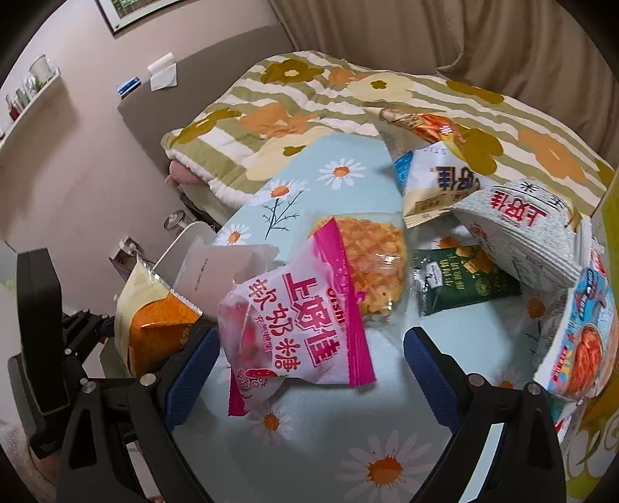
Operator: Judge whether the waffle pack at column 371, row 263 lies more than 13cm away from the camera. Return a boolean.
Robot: True
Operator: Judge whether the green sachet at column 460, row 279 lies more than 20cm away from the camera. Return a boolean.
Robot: False
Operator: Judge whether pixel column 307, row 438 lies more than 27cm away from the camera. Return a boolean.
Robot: False
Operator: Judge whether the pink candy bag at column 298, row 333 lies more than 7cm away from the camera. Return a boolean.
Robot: True
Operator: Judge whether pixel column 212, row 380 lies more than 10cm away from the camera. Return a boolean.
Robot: True
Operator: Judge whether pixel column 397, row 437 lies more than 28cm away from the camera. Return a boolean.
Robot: False
